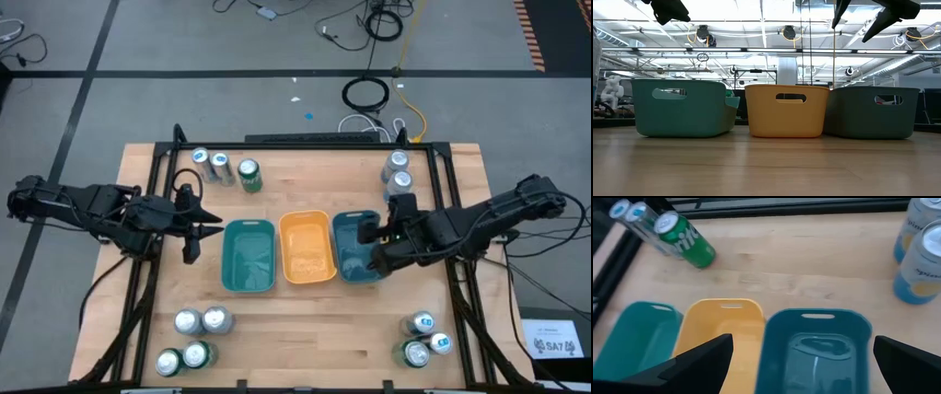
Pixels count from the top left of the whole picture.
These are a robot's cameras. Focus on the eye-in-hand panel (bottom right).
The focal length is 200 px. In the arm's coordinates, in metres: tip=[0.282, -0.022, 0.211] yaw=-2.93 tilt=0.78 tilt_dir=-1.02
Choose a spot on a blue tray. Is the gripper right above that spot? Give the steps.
Blue tray: at (812, 360)
Spot straight below the gripper: (836, 367)
Error right in the picture ≈ -0.037 m
Error up in the picture ≈ 0.012 m
Picture right, in the arm's axes = (cos(yaw), sin(yaw)) = (cos(-2.93), sin(-2.93)) = (-0.978, -0.210)
Picture up, in the arm's axes = (-sin(yaw), cos(yaw)) = (0.210, -0.978)
Move = error right · picture right + error up · picture up = -0.037 · (-0.978, -0.210) + 0.012 · (0.210, -0.978) = (0.039, -0.004) m
New position = tip + move = (0.282, -0.022) + (0.039, -0.004) = (0.321, -0.026) m
Length of the move = √(0.039² + (-0.004)²) = 0.039 m
Lined up (within 0.02 m)? 0.039 ≥ 0.02, so no
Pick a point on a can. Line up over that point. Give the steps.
Can: at (927, 267)
Spot straight below the gripper: (836, 367)
Error right in the picture ≈ 0.123 m
Error up in the picture ≈ 0.107 m
Picture right, in the arm's axes = (cos(yaw), sin(yaw)) = (cos(-2.93), sin(-2.93)) = (-0.978, -0.210)
Picture up, in the arm's axes = (-sin(yaw), cos(yaw)) = (0.210, -0.978)
Move = error right · picture right + error up · picture up = 0.123 · (-0.978, -0.210) + 0.107 · (0.210, -0.978) = (-0.098, -0.130) m
New position = tip + move = (0.282, -0.022) + (-0.098, -0.130) = (0.184, -0.152) m
Length of the move = √((-0.098)² + (-0.130)²) = 0.163 m
Lined up already (within 0.02 m)? 0.163 ≥ 0.02, so no
